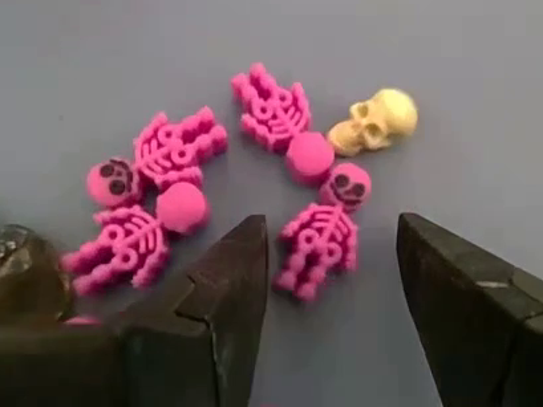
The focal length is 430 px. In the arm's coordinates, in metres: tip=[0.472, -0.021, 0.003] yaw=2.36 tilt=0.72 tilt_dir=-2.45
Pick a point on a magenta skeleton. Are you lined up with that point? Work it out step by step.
Magenta skeleton: pixel (319, 241)
Where the gripper would land if lowered straight down: (331, 239)
Error right in the image ≈ -0.005 m
Error up in the image ≈ -0.002 m
Image right, in the arm's axes = (cos(yaw), sin(yaw)) = (cos(2.36), sin(2.36)) = (-0.710, 0.704)
Image up, in the arm's axes = (-sin(yaw), cos(yaw)) = (-0.704, -0.710)
Move = error right × image right + error up × image up = -0.005 × (-0.710, 0.704) + (-0.002) × (-0.704, -0.710) = (0.005, -0.002) m
New position = tip + move = (0.472, -0.021) + (0.005, -0.002) = (0.477, -0.023) m
Distance to move = √(0.005² + (-0.002)²) = 0.005 m
Lined up (within 0.02 m)? 0.005 < 0.02, so yes
